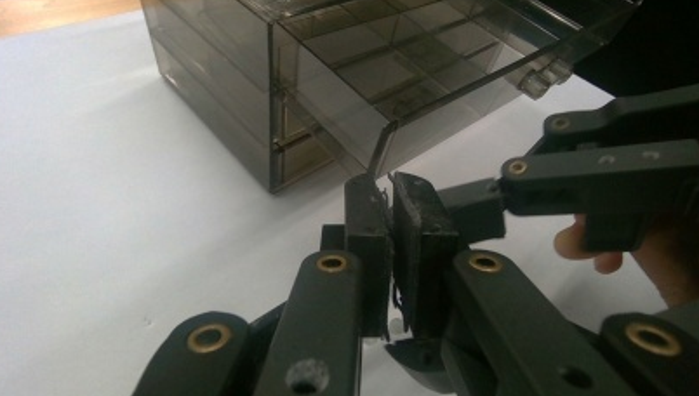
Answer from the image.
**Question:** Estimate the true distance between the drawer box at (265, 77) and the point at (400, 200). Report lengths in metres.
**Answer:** It comes to 0.097 metres.

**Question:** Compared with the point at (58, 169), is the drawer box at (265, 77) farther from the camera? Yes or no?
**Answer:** no

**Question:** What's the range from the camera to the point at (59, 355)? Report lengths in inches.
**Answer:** The point at (59, 355) sits about 6.0 inches away.

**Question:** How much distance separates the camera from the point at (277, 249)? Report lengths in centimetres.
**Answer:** About 19.9 centimetres.

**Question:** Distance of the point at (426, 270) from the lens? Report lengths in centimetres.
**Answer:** That's 8.1 centimetres.

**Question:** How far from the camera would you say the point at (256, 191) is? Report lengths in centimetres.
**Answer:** It's roughly 22.0 centimetres from the lens.

